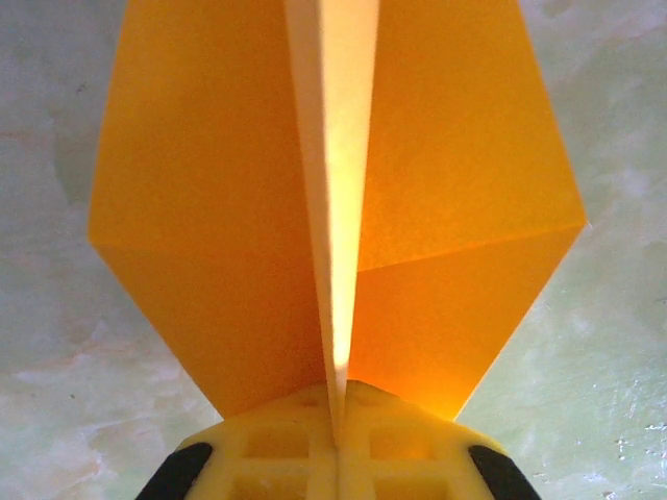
Estimate depth: the plane near (208, 208). Use mm. Digits only. 56
How far back from the lens is the desk near (625, 365) (mm)? Digits only. 126
I'd like to know how much farther the surface at (113, 451) is than the surface at (0, 99) from where the camera is. Use mm. Digits only. 32
